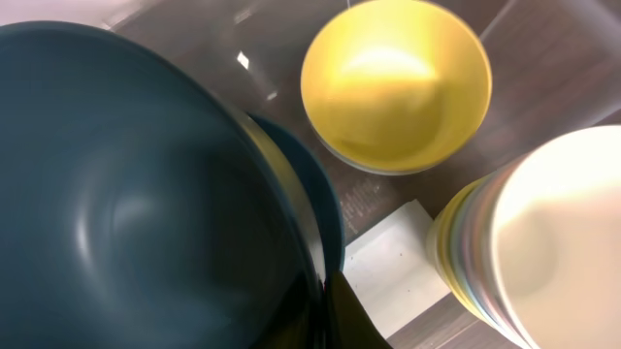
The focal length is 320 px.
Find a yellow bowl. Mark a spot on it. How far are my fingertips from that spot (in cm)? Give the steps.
Where the fingertips would meet: pixel (309, 286), depth ~ 9.5 cm
Yellow bowl: pixel (398, 73), depth ~ 24.3 cm
Ahead = object depth - fingertip depth = 24.3 - 9.5 = 14.8 cm
Right of the fingertips ~ 6.7 cm
Down from the fingertips ~ -11.2 cm
Straight-line distance = sqrt(ahead**2 + right**2 + down**2) = sqrt(14.8**2 + 6.7**2 + (-11.2)**2) = 19.7 cm
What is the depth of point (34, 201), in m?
0.132
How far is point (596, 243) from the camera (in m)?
0.141
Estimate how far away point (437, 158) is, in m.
0.195
